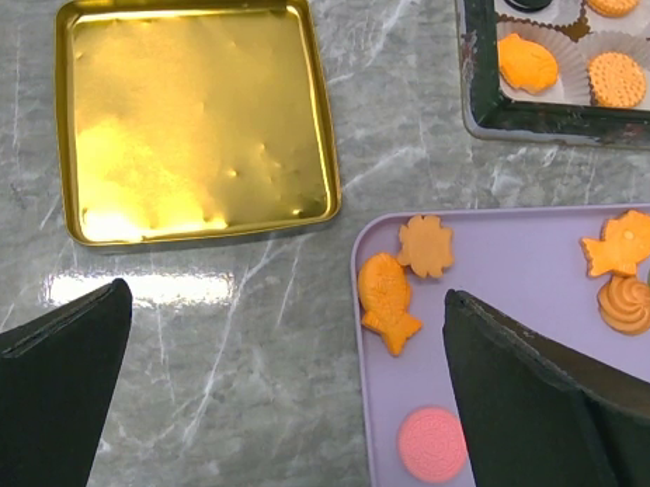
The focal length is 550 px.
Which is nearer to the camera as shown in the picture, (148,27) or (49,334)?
(49,334)

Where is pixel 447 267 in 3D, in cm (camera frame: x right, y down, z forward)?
(8.2, 1.6, 37.4)

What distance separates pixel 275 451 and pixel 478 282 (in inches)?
6.73

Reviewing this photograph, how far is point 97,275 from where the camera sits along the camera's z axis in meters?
0.338

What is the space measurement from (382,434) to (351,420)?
0.021m

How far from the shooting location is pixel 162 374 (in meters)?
0.331

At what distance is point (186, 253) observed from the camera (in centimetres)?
35.0

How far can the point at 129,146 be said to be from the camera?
0.357 metres

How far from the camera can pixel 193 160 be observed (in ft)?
1.189

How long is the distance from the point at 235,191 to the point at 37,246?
128mm

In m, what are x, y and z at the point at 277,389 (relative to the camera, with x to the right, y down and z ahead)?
(-0.030, 0.090, 0.340)

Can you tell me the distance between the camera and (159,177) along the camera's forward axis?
14.02 inches

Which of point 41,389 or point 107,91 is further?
point 107,91

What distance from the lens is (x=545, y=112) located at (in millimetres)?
366

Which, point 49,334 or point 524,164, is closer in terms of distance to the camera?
point 49,334

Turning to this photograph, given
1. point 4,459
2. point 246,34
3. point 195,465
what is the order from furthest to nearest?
point 246,34 > point 195,465 > point 4,459

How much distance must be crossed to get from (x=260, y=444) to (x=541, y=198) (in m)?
0.259

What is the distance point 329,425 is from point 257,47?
0.262 metres

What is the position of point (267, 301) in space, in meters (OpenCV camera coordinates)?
(-0.037, 0.037, 0.352)

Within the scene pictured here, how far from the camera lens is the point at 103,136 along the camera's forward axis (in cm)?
35.6

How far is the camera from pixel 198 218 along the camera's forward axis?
35.4 centimetres

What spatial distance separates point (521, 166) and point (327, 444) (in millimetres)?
238

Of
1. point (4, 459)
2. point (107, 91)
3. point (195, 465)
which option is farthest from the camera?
point (107, 91)
